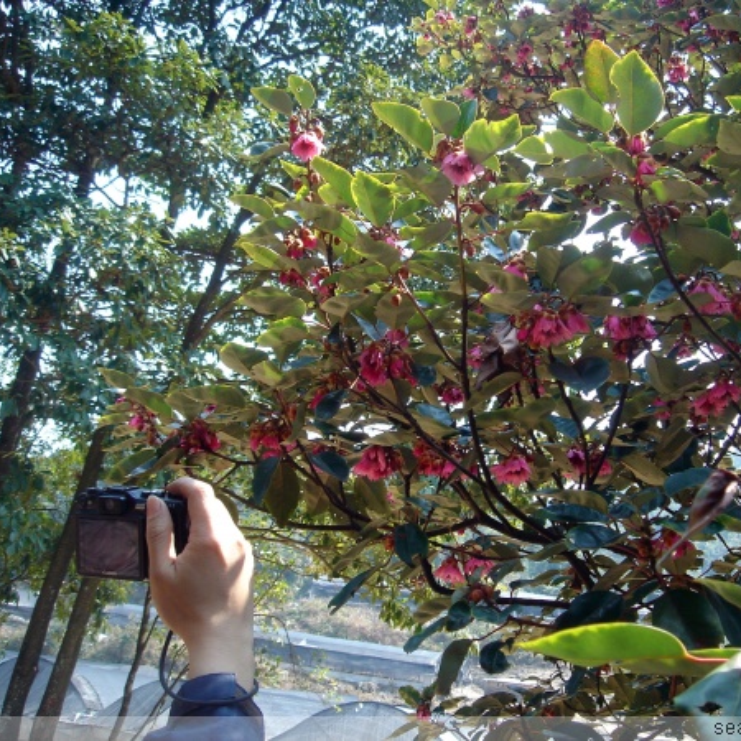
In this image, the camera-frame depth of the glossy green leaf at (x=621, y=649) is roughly 55 centimeters.
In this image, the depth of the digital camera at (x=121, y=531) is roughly 90 centimeters.
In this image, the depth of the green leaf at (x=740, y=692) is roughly 54 centimeters.
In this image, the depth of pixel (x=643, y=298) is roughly 113 centimeters.
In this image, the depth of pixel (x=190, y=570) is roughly 78 centimeters.
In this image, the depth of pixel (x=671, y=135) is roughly 101 centimeters.
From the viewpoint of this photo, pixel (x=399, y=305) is 113 centimeters away.
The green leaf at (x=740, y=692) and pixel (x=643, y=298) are 63 centimeters apart.
